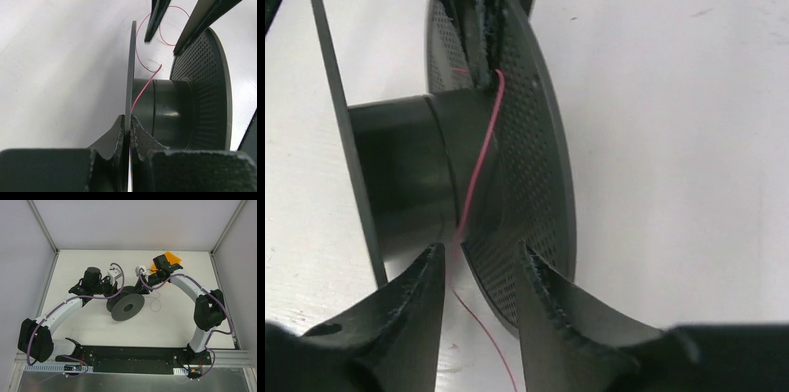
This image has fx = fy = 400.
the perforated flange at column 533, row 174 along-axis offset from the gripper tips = 0.8 inches
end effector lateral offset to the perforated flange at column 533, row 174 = 0.8 inches to the right
